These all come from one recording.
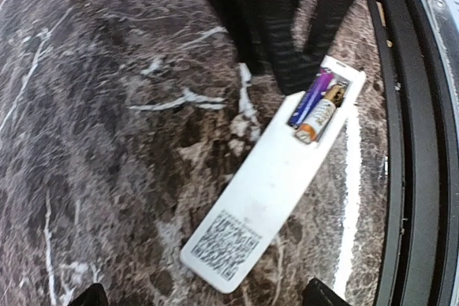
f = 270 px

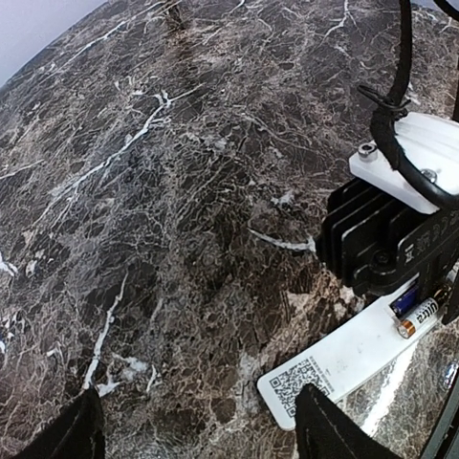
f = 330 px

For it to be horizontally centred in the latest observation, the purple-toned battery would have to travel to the left.
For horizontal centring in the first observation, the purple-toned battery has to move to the left.
